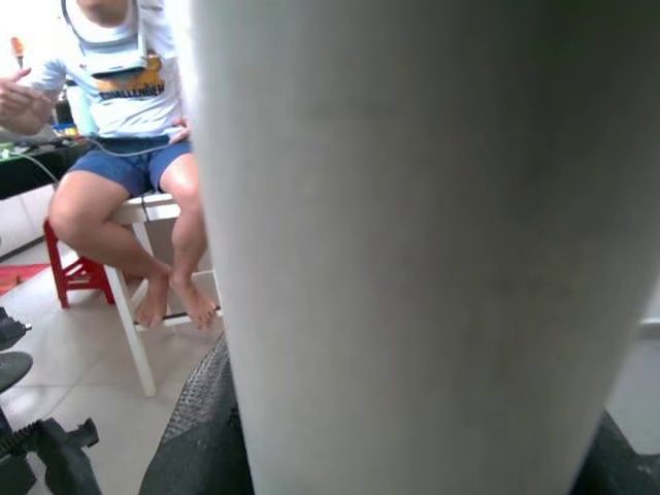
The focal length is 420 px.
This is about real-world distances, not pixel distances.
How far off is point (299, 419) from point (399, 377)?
0.017 metres

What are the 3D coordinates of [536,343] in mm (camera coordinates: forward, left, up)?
(56, -28, -14)

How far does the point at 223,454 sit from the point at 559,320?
5.3cm

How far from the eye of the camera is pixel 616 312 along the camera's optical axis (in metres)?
0.057

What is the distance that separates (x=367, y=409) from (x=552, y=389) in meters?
0.027

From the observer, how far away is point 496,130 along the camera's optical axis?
4.7 cm

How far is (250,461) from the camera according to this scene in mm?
67

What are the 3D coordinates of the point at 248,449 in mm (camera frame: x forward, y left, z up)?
(67, 13, -33)

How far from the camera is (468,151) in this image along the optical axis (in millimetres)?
48

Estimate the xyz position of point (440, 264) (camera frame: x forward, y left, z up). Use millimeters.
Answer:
(52, -14, -3)

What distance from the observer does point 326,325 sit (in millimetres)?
56

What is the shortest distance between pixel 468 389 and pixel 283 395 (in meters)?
0.027

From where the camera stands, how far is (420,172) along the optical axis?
0.049m

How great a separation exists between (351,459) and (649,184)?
55 mm

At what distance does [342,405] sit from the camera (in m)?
0.061

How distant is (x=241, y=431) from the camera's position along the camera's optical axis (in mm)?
68

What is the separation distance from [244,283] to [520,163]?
0.129ft

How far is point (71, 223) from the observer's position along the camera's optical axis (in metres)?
1.112
